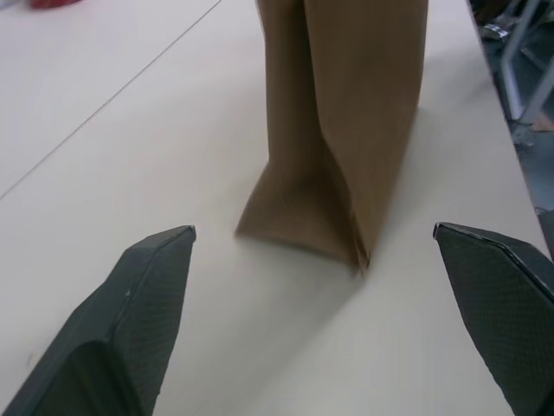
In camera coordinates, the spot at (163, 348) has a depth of 7.3 cm.
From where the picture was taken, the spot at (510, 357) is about 7.0 cm away.
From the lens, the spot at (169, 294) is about 7.8 cm away.
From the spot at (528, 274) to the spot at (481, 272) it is 1.5 cm.
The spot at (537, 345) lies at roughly 6.2 cm from the camera.
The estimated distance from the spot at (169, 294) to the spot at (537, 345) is 7.4 cm.
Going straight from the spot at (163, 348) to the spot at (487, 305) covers 7.3 cm.
